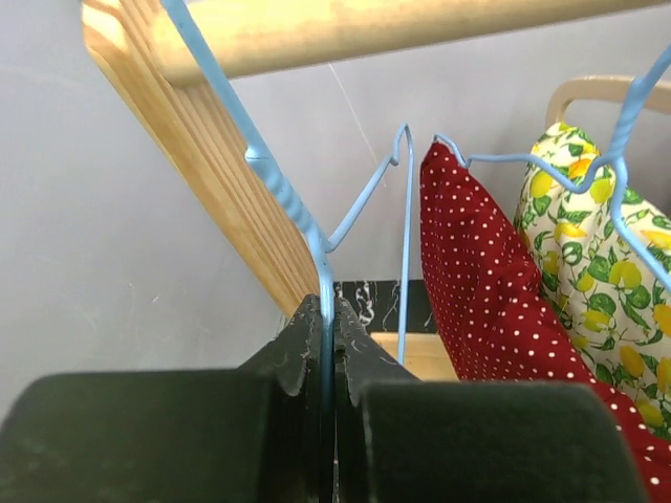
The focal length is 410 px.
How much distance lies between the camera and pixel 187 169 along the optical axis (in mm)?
188

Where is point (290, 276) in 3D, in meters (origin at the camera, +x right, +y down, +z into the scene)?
(-0.031, 0.014, 0.274)

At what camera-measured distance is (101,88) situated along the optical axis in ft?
1.36

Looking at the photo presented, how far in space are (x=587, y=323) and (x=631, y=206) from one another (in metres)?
0.10

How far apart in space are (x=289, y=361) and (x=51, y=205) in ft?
1.22

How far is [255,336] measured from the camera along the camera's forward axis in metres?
0.71

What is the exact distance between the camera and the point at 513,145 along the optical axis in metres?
0.48

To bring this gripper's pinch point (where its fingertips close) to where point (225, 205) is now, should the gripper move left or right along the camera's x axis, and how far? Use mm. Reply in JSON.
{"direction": "left", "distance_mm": 54}

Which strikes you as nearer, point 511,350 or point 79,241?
point 511,350

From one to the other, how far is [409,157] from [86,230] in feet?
1.21

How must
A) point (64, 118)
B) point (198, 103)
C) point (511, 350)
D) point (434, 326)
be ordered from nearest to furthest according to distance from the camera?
point (198, 103), point (511, 350), point (64, 118), point (434, 326)

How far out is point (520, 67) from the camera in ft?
1.35

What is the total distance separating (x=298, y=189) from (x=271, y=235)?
1.175ft

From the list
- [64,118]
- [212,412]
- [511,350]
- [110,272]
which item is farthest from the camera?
[110,272]

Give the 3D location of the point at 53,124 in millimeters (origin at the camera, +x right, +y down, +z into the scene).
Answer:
(-256, -119, 365)

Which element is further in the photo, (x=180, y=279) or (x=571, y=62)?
(x=180, y=279)

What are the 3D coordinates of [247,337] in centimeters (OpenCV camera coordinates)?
(-15.0, 13.9, 68.8)

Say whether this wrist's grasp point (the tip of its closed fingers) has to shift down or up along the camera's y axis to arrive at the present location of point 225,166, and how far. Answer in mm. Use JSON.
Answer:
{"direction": "up", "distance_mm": 63}

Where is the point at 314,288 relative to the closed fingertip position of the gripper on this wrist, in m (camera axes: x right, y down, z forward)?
(-0.016, 0.006, 0.164)

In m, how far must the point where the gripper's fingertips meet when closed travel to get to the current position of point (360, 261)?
0.57

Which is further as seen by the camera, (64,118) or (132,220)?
(132,220)

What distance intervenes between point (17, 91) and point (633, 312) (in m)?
0.51

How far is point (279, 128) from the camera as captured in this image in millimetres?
511

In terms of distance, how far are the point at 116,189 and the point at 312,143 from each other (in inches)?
9.23

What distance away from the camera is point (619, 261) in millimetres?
285

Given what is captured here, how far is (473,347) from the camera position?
0.33m

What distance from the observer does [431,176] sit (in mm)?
394
